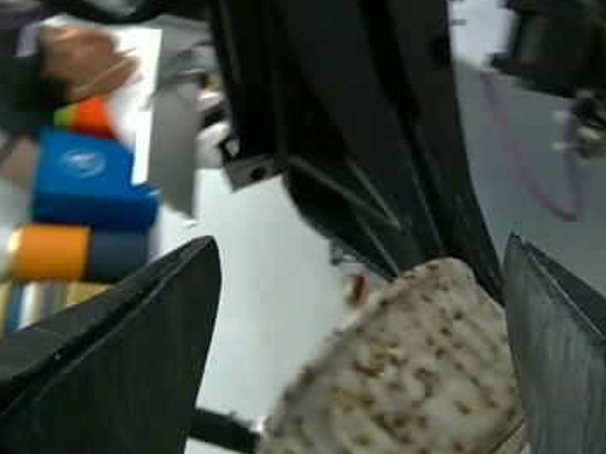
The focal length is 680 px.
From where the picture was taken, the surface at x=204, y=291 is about 5 in away.
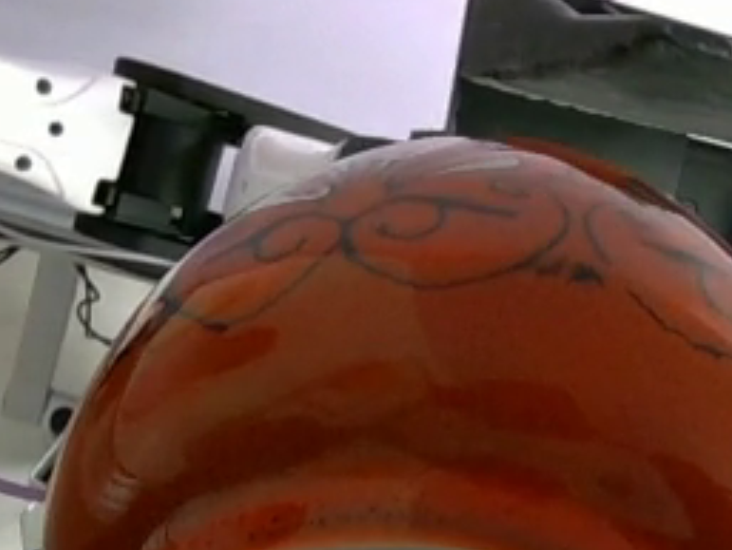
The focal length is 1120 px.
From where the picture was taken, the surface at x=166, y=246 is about 23 in away.
